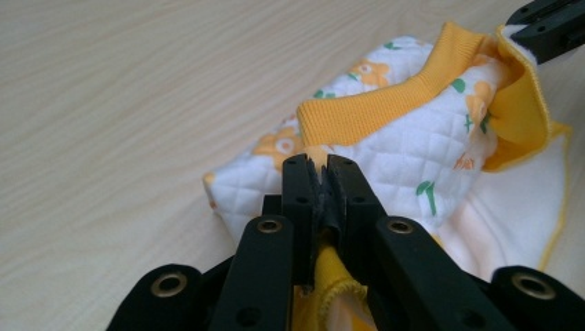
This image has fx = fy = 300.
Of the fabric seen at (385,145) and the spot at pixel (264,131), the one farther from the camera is the spot at pixel (264,131).
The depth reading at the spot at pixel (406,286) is 2.1 inches.
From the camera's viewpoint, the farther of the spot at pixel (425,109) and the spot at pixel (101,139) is the spot at pixel (101,139).
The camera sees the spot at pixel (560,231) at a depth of 6.7 inches.
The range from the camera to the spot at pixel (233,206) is 4.5 inches.
